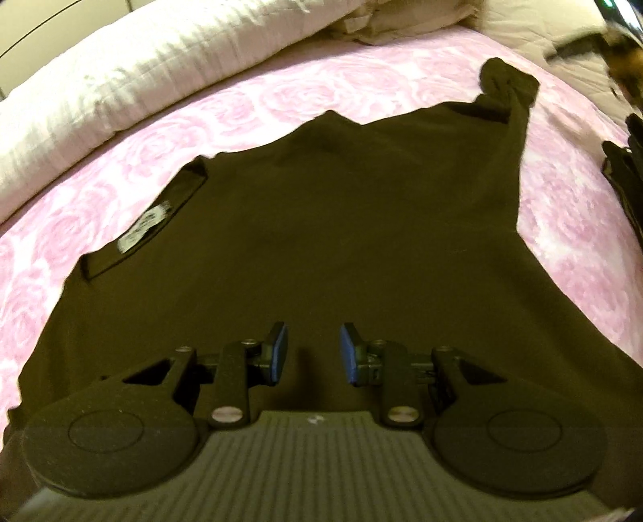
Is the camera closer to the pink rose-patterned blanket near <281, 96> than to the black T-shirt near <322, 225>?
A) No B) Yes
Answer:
A
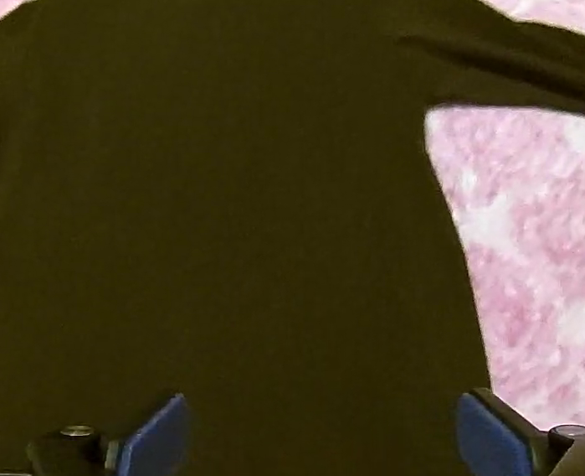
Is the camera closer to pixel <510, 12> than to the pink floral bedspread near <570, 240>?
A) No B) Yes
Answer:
A
